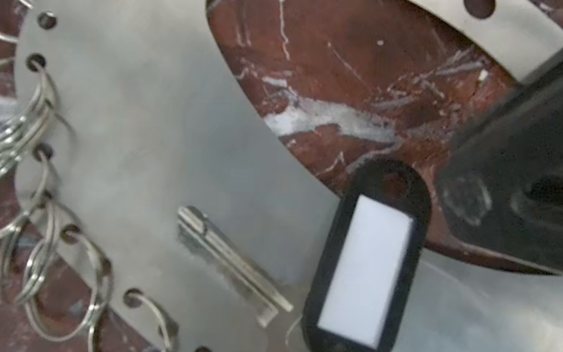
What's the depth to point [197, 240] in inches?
Relative to the camera, point [197, 240] sits at a depth of 4.7 inches.
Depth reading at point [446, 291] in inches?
Point [446, 291] appears at a camera distance of 4.5 inches.
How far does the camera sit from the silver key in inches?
The range from the camera to the silver key is 4.6 inches.
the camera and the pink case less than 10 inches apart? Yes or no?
I can't answer that: there isn't a pink case in the photo.
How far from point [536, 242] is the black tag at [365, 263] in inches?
A straight line from the black tag at [365, 263] to point [536, 242] would be 1.5 inches long.
